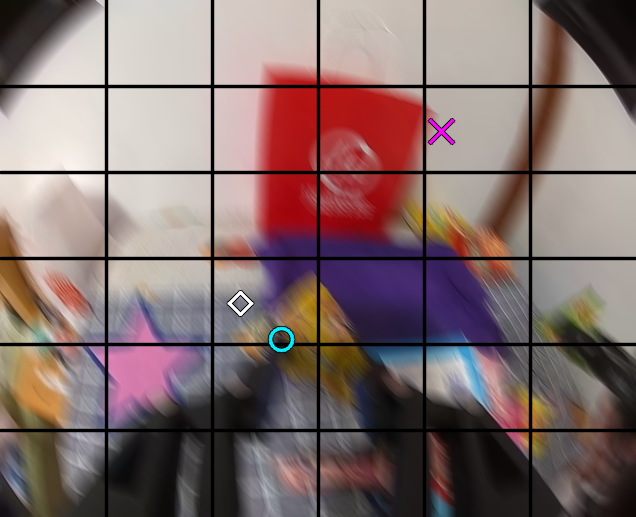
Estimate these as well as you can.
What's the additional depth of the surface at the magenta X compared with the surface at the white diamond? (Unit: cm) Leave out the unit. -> 9.3
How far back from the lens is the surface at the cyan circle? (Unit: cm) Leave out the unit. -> 10.9
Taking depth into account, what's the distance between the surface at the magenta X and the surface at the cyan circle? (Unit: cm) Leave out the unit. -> 53.2
